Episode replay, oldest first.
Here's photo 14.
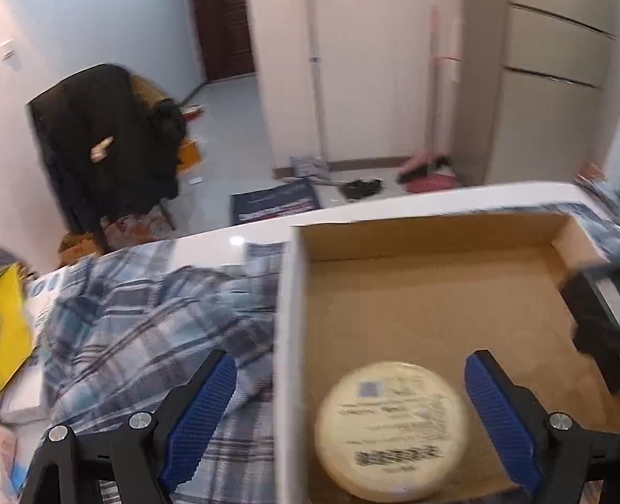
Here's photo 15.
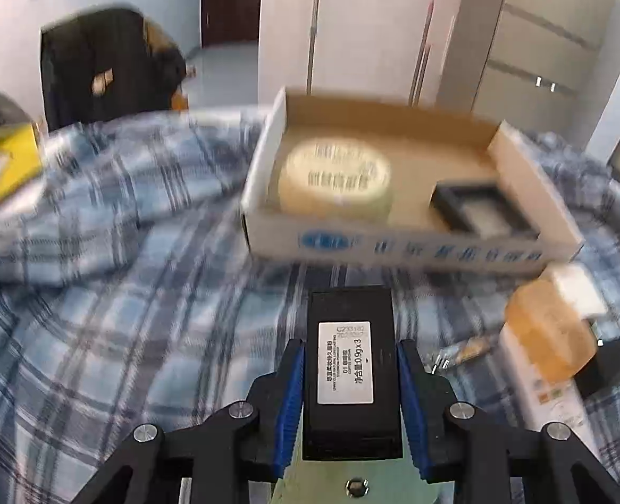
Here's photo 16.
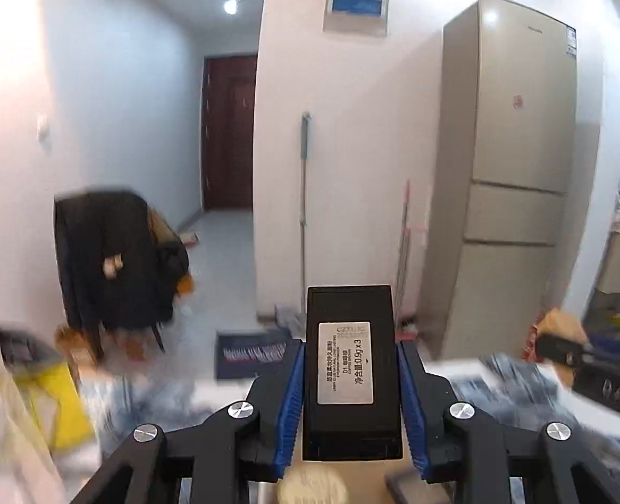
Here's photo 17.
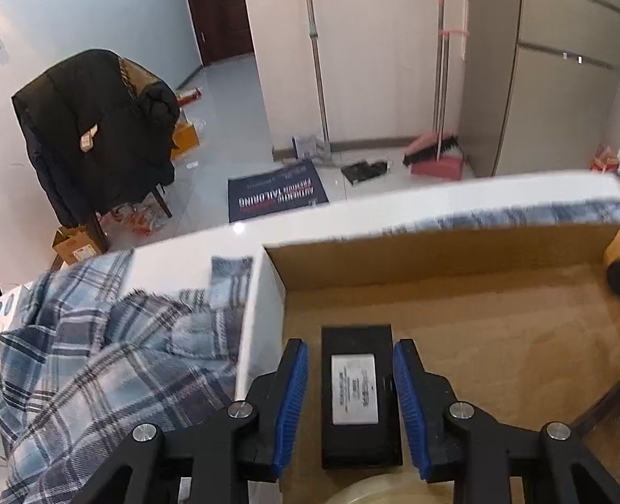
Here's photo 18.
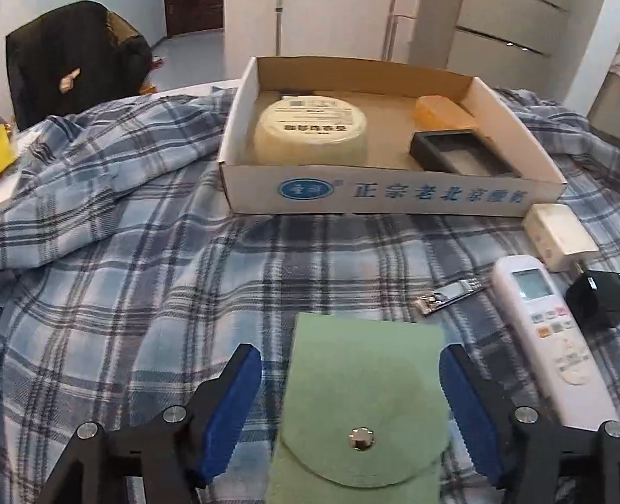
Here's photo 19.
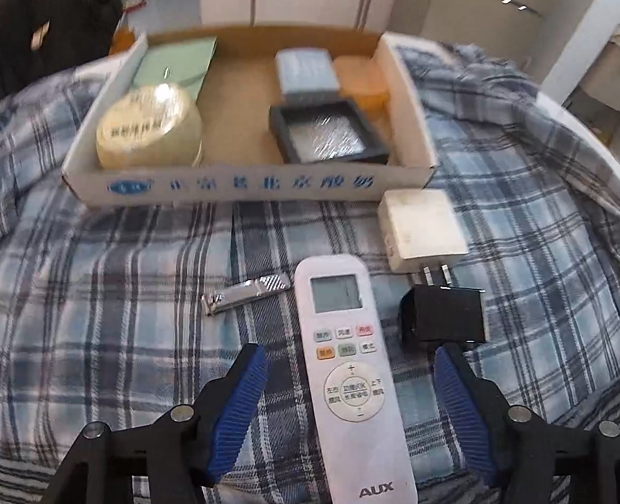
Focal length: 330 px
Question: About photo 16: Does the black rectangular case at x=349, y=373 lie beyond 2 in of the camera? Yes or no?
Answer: Yes.

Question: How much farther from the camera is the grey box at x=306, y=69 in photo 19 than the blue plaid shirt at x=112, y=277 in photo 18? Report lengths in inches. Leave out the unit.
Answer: 3.1

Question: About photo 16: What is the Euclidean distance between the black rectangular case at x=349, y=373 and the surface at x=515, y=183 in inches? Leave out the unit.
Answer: 53.0

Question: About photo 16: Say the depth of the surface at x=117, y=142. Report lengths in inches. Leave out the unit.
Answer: 85.8

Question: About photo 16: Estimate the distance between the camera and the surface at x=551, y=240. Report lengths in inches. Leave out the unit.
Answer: 47.3

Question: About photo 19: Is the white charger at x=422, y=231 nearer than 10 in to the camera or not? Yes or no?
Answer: Yes.

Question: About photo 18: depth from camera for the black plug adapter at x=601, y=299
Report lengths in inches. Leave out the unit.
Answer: 5.1

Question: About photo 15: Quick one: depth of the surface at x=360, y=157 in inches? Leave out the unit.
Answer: 8.0

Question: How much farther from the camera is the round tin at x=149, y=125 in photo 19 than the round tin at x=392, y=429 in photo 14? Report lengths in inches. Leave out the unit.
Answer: 1.7

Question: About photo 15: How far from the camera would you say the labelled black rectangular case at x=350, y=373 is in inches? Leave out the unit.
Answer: 4.1

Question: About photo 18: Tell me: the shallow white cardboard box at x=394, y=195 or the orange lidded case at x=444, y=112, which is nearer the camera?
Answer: shallow white cardboard box

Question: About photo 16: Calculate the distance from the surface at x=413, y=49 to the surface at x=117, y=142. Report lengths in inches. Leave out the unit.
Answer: 86.9

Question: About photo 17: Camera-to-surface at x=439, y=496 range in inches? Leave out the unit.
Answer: 2.9

